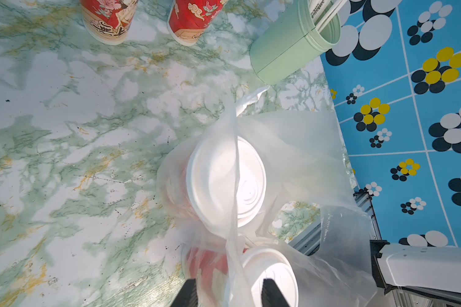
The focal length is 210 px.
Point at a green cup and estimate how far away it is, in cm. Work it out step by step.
Pixel: (290, 44)
Edges: (274, 22), (312, 59)
Apparent size = sqrt((312 - 274)**2 + (59 - 22)**2) = 53 px
Physical size ~ 10.4 cm
Distance from the camera = focal length * physical size / apparent size = 210 * 10.4 / 53 = 41.2 cm
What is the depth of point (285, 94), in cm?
53.6
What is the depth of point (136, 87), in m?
0.332
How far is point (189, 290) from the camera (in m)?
0.084
